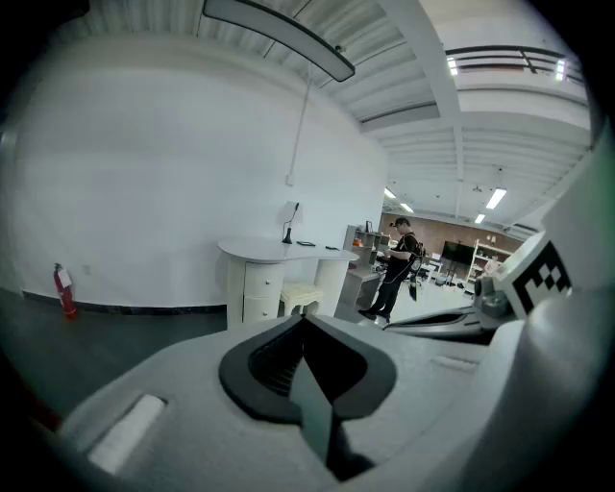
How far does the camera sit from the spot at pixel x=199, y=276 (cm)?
105.3 centimeters

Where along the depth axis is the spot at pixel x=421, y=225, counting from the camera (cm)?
482.1 centimeters

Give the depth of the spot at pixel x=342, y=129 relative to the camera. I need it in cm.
154.3 centimeters

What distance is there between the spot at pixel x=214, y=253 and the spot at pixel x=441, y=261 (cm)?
673.9 centimeters

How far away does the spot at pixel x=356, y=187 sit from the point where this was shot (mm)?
1918 millimeters

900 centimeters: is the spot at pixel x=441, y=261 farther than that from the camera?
nope

